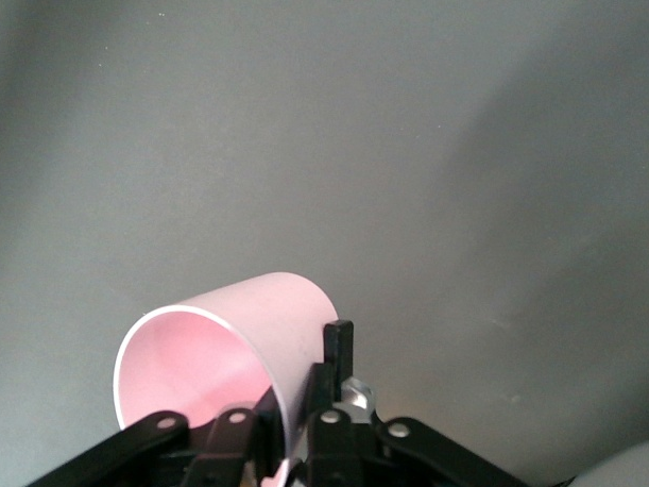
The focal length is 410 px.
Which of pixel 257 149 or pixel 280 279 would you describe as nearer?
pixel 280 279

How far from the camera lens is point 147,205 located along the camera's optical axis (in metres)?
0.581

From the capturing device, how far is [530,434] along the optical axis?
26.81 inches

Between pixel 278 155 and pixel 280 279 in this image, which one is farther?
pixel 278 155

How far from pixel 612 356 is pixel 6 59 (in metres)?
0.926

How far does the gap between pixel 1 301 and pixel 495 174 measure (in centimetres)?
79.5

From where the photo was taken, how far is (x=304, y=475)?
0.409ft

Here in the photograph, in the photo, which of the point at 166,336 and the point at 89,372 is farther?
the point at 89,372

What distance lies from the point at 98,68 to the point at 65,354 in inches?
19.39

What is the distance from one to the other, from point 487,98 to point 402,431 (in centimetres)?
46.5

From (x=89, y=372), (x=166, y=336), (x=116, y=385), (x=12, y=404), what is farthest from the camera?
(x=12, y=404)

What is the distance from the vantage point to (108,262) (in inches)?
24.64

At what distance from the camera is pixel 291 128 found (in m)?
0.518

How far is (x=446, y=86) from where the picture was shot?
48.1 centimetres

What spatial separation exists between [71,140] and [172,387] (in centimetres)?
50.9

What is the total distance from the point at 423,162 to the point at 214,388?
410 millimetres

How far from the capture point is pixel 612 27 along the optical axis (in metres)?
0.442

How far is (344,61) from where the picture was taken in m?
0.480

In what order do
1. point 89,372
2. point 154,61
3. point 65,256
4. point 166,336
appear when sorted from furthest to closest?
point 89,372
point 65,256
point 154,61
point 166,336

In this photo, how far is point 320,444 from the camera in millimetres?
103

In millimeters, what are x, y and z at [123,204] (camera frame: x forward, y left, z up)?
(584, 287, 55)

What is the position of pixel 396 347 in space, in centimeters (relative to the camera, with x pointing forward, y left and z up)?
(63.7, -11.2, -16.1)

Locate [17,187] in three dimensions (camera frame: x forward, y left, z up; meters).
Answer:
(0.589, 0.445, 0.081)
